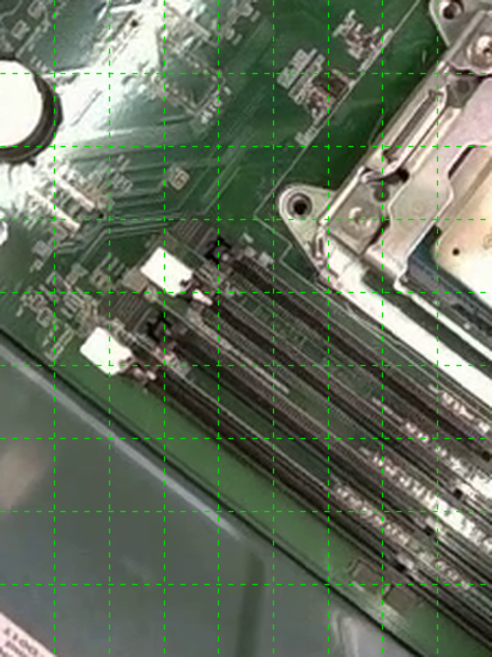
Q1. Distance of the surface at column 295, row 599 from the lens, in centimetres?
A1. About 17.5cm.

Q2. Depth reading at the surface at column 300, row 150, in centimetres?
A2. 19.4cm from the camera.

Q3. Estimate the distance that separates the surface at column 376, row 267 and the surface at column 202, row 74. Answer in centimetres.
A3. Around 5.9cm.

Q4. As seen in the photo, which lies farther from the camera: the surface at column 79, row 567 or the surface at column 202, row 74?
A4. Probably the surface at column 202, row 74.

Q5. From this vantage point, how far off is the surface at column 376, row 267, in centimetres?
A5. Maybe 18.6cm.

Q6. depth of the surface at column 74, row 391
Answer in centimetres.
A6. Close to 19.7cm.

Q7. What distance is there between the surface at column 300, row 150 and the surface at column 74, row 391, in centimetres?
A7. I get 7.5cm.

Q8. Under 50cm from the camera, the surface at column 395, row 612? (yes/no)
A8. Yes.

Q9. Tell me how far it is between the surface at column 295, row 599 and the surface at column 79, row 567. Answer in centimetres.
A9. Somewhere around 7.0cm.

